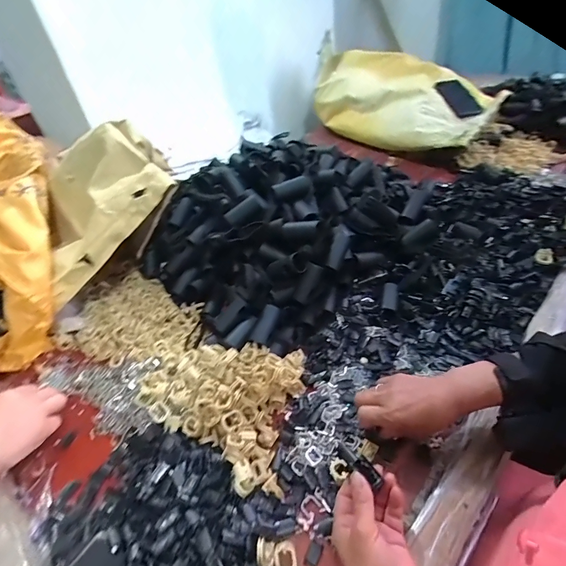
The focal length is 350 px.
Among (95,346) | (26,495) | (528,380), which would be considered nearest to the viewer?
(528,380)

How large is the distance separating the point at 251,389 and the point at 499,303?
39.3cm

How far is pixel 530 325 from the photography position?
20.21 inches

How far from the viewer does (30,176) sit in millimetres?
650

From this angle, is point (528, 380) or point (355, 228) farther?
point (355, 228)

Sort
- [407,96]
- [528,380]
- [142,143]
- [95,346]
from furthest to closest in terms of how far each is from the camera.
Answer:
[407,96], [142,143], [95,346], [528,380]

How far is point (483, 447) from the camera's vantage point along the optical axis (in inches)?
15.52

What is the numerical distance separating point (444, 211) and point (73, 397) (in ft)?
2.365

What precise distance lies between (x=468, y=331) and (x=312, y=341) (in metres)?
0.233

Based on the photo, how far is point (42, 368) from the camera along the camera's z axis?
1.842 feet

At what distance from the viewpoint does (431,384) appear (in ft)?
1.307

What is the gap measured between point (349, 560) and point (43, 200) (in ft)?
2.371

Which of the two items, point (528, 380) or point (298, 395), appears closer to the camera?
point (528, 380)

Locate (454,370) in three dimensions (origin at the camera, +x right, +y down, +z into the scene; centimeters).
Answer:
(19.8, 10.1, 40.3)

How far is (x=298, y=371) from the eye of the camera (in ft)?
1.631

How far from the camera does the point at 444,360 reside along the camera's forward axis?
48.5cm

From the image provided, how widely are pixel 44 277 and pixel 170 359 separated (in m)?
0.250

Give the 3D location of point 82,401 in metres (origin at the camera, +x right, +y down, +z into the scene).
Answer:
(-0.301, 0.178, 0.523)

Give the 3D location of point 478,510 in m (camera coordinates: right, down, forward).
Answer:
(0.198, 0.230, 0.354)

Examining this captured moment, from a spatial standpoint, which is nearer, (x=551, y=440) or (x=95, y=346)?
(x=551, y=440)

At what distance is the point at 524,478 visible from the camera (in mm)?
457

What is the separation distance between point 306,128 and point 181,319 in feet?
3.296

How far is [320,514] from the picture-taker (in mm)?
379
